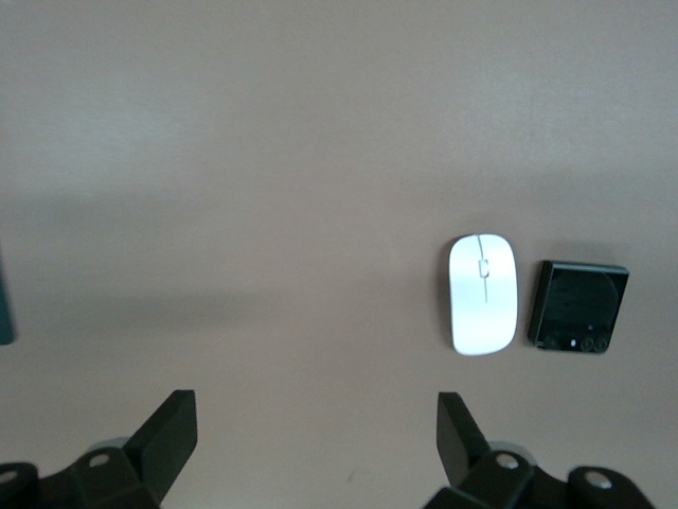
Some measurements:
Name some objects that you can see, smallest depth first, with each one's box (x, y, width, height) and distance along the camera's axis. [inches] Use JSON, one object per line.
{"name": "white computer mouse", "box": [449, 234, 68, 121], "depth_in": 13.8}
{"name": "black square electronic device", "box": [529, 261, 100, 92], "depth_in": 14.6}
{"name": "dark teal object", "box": [0, 264, 15, 81], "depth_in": 14.6}

